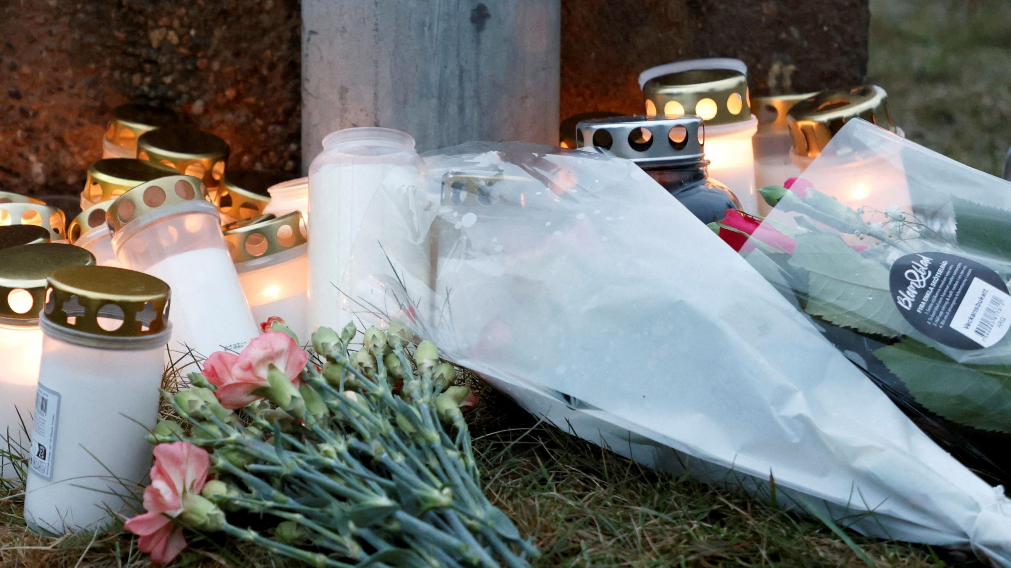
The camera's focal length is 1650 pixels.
Q1. Okay, and how long is the florist label tag at (952, 300)?
(A) 26 mm
(B) 14 mm
(C) 47 mm
(D) 85 mm
A1. D

Q2. Next: overall length of the white grave candle at (95, 397).
(A) 102 mm
(B) 165 mm
(C) 267 mm
(D) 430 mm
A2. B

Q3. Please give distance of the florist label tag at (952, 300) from the white plastic cone wrapping at (665, 346).
(A) 187 mm
(B) 351 mm
(C) 99 mm
A3. A

Q4. I'd like the real length of the gold candle lid at (107, 301), please.
(A) 73 mm
(B) 50 mm
A4. A

Q5. How wide is the white grave candle at (95, 397), so I know how far to open the claw?
(A) 73 mm
(B) 49 mm
A5. A

